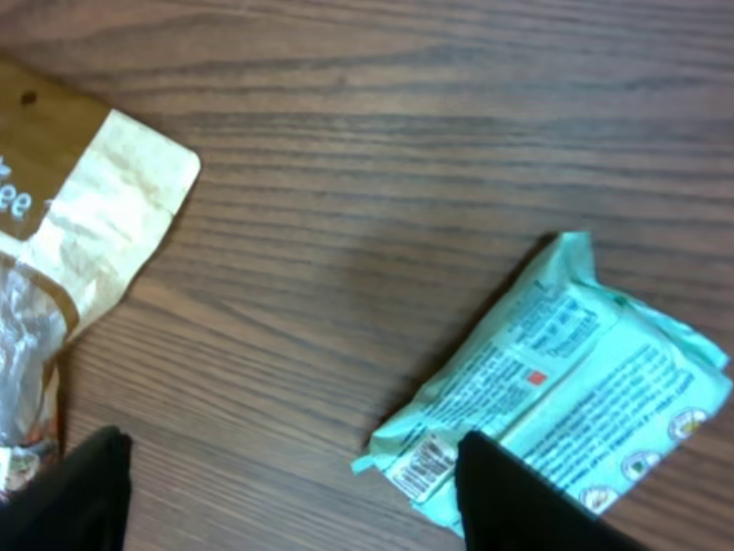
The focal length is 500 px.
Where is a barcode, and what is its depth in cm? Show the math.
Location: (428, 467)
Endpoints: (411, 455), (440, 480)
Apparent size = sqrt((440 - 411)^2 + (480 - 455)^2) = 38 px
Physical size ≈ 1.5 cm
Distance from the camera = focal length * physical size / apparent size = 500 * 1.5 / 38 = 19.7 cm
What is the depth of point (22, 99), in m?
0.21
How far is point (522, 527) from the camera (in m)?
0.07
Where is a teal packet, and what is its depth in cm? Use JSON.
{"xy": [582, 379], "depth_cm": 16.3}
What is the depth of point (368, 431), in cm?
21.7
